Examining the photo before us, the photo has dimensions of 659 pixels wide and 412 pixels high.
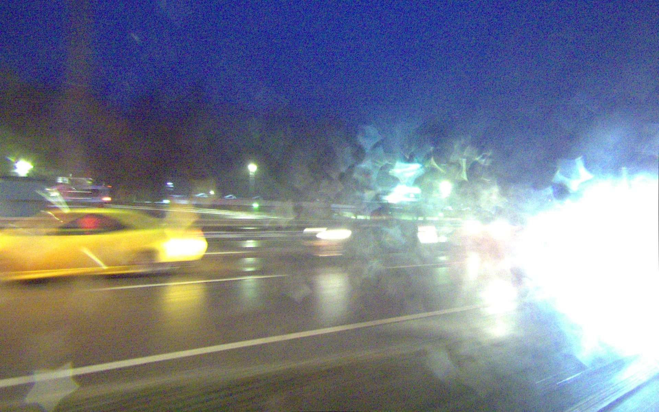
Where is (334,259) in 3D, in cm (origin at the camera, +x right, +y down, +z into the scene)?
(5, 130, 900)

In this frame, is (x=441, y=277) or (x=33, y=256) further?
(x=441, y=277)

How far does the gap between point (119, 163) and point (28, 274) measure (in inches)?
818

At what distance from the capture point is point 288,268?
7.70 meters

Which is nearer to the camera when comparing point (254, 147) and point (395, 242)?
point (395, 242)

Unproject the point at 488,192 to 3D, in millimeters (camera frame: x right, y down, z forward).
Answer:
(20452, -2028, 44282)

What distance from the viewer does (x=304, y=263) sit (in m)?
8.77

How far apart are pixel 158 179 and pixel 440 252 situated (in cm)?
2202

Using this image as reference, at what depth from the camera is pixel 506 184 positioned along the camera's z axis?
4414cm

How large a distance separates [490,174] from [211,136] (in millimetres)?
36770

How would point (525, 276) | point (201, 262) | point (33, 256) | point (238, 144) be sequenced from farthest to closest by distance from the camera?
point (238, 144) > point (201, 262) > point (33, 256) > point (525, 276)

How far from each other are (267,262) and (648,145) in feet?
149

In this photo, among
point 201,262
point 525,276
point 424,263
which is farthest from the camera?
point 424,263

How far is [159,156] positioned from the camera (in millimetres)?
25239

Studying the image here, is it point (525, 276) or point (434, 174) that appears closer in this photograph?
point (525, 276)

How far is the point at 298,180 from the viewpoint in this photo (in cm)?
2757

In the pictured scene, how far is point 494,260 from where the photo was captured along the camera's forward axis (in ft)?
10.6

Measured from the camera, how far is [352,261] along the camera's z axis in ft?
29.7

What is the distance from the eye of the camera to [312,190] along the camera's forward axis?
32.0 m

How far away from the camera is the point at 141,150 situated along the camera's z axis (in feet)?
73.6

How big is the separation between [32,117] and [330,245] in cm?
4807

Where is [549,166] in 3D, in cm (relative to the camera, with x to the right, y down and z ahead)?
(3063, -572, 4766)

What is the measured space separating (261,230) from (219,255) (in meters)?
6.21
